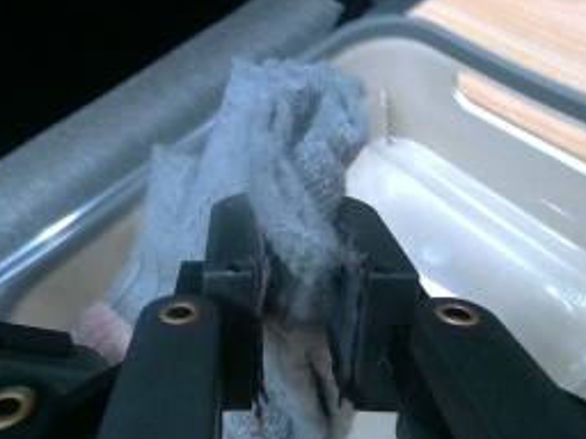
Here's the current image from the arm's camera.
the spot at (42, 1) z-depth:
90.5 cm.
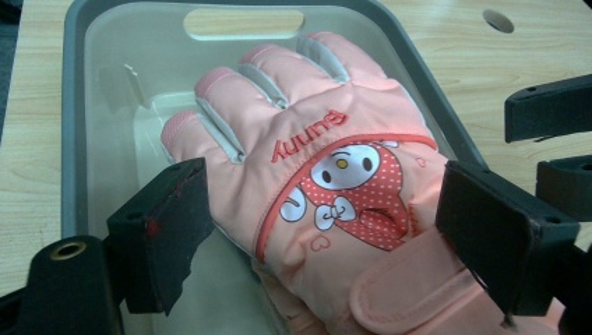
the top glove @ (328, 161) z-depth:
11.1 cm.
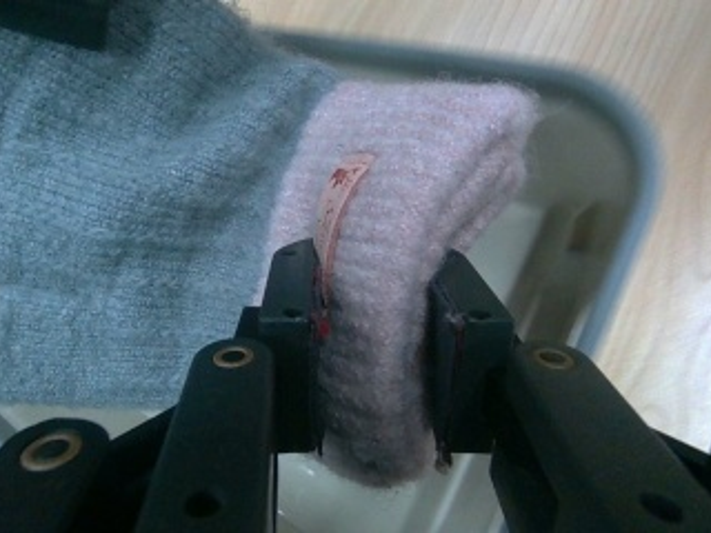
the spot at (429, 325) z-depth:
9.2 cm.
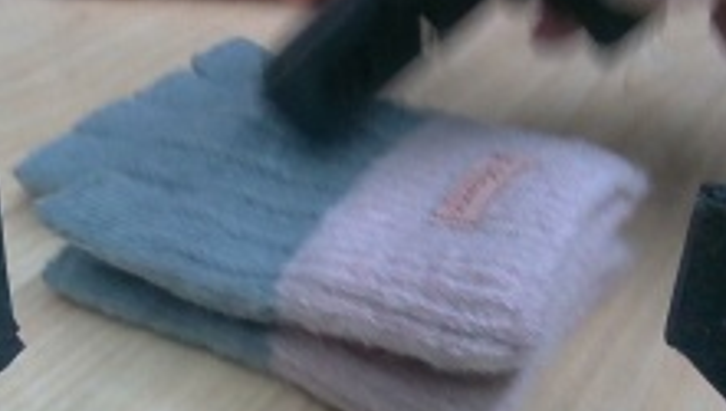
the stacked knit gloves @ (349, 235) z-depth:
15.5 cm.
